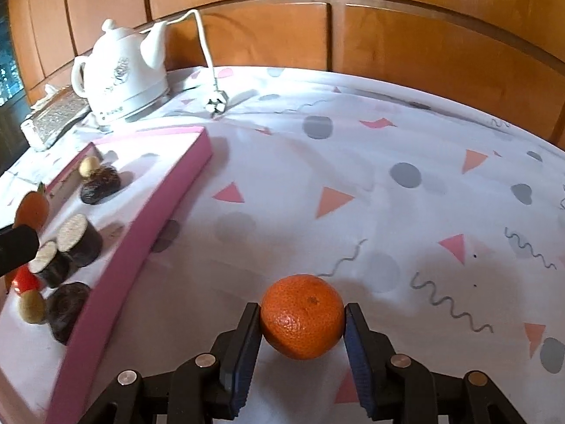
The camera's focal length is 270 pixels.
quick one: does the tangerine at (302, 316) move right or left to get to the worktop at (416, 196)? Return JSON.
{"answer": "right"}
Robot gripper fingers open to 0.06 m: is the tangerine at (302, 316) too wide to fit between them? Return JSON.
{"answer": false}
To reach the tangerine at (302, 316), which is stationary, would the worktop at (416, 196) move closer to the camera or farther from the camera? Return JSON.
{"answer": "closer"}
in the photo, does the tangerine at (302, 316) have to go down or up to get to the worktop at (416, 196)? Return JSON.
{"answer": "up"}
